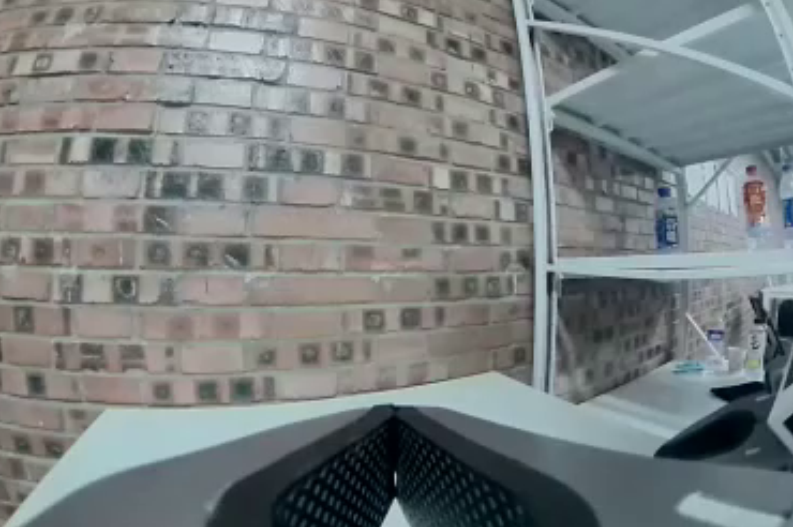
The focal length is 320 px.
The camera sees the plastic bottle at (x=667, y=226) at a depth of 32.9 inches.
